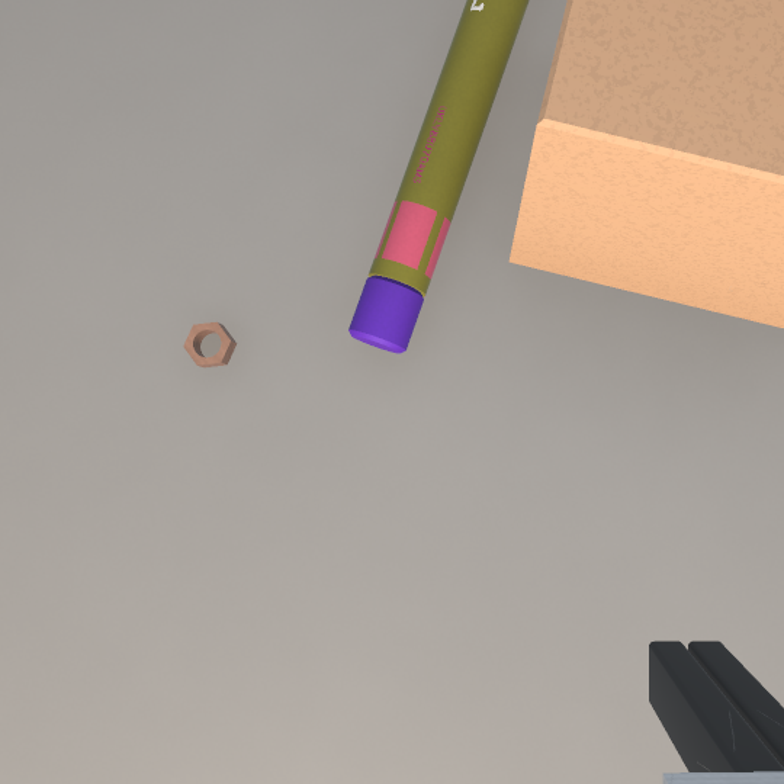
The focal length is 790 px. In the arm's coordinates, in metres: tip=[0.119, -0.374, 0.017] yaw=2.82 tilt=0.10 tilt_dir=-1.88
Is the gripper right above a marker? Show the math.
Marker: at (436, 173)
Going straight down, the gripper lands at: (629, 616)
Gap right in the picture ≈ -0.044 m
Gap up in the picture ≈ 0.101 m
Picture right, in the arm's axes = (cos(yaw), sin(yaw)) = (cos(2.82), sin(2.82)) = (-0.949, 0.316)
Picture up, in the arm's axes = (-sin(yaw), cos(yaw)) = (-0.316, -0.949)
Move = gap right × picture right + gap up × picture up = -0.044 × (-0.949, 0.316) + 0.101 × (-0.316, -0.949) = (0.010, -0.110) m
Target = tip + move = (0.119, -0.374) + (0.010, -0.110) = (0.129, -0.484) m
Length of the move = √(0.010² + (-0.110)²) = 0.110 m
Lined up (within 0.02 m)? 0.110 ≥ 0.02, so no
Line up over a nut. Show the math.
Nut: at (201, 334)
Going straight down, the gripper lands at: (629, 616)
Gap right in the picture ≈ -0.100 m
Gap up in the picture ≈ 0.067 m
Picture right, in the arm's axes = (cos(yaw), sin(yaw)) = (cos(2.82), sin(2.82)) = (-0.949, 0.316)
Picture up, in the arm's axes = (-sin(yaw), cos(yaw)) = (-0.316, -0.949)
Move = gap right × picture right + gap up × picture up = -0.100 × (-0.949, 0.316) + 0.067 × (-0.316, -0.949) = (0.074, -0.095) m
Target = tip + move = (0.119, -0.374) + (0.074, -0.095) = (0.193, -0.469) m
Length of the move = √(0.074² + (-0.095)²) = 0.120 m
Lined up to begin with (within 0.02 m)? 0.120 ≥ 0.02, so no
